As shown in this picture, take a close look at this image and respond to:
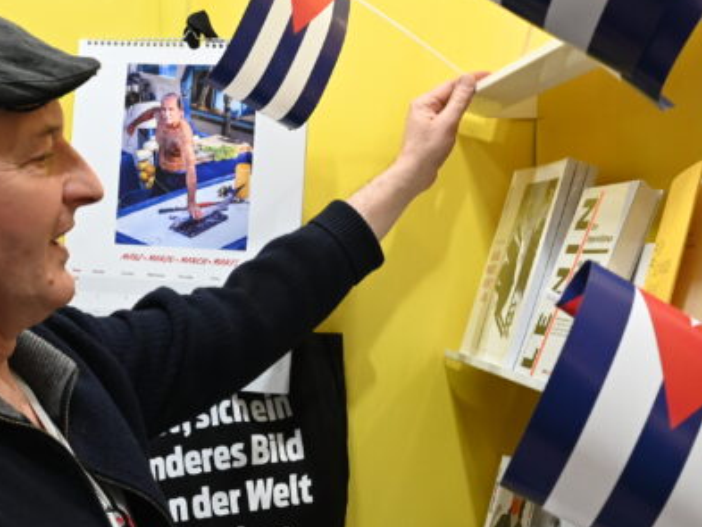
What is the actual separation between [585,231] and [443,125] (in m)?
0.29

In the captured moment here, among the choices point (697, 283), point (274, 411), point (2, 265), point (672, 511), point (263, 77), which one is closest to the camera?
point (672, 511)

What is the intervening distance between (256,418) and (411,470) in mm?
348

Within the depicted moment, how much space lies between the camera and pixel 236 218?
2.16m

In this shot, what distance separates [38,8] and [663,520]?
1.69 meters

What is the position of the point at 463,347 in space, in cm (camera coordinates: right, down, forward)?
(22, 17, 216)

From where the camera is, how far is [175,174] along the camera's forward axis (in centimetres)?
216

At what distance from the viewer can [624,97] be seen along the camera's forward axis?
193 cm

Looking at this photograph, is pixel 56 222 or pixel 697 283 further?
pixel 697 283

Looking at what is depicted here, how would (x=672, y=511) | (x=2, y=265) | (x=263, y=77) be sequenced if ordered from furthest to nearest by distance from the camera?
(x=263, y=77) → (x=2, y=265) → (x=672, y=511)

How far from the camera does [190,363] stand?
157 centimetres

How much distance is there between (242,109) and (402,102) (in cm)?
32

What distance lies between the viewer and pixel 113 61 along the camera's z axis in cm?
212

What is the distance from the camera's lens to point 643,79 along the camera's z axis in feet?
2.93

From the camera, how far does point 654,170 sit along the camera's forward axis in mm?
1821

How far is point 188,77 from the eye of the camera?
2.14 meters

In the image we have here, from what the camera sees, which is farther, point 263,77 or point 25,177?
point 263,77

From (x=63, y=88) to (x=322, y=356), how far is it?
3.63 ft

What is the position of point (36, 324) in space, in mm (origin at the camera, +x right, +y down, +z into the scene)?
(-379, 73, 1301)

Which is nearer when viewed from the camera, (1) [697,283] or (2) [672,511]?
(2) [672,511]

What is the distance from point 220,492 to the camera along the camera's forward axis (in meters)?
2.10

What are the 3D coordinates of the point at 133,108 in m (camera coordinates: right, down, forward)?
(-0.42, -0.30, 2.13)

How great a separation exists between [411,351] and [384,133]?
441mm
